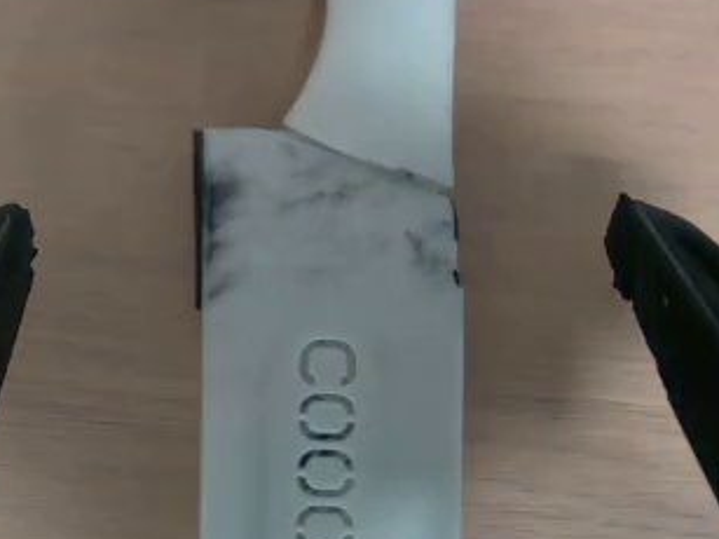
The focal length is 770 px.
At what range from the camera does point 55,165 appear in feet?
0.45

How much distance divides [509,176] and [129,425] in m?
0.08

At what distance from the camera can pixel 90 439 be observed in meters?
0.13

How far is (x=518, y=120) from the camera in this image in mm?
147

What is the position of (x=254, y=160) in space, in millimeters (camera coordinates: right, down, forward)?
(-18, -18, 126)

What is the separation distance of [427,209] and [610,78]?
0.05 metres

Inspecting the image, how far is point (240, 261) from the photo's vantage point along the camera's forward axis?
12.4 centimetres

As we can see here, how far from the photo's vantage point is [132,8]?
14.0cm

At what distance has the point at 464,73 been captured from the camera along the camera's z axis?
0.15m

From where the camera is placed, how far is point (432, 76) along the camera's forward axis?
0.13 meters

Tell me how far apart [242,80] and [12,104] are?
0.04 m

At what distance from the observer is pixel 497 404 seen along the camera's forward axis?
0.470 ft

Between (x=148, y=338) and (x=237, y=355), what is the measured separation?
2.2 cm

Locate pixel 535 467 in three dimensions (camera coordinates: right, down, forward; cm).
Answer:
(3.1, 3.5, 14.3)

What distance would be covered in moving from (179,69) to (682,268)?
0.299 ft

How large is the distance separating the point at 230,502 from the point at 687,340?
0.07 meters

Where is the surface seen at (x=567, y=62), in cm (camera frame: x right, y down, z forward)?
(3.9, -3.9, 14.9)

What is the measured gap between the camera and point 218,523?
12.3 centimetres
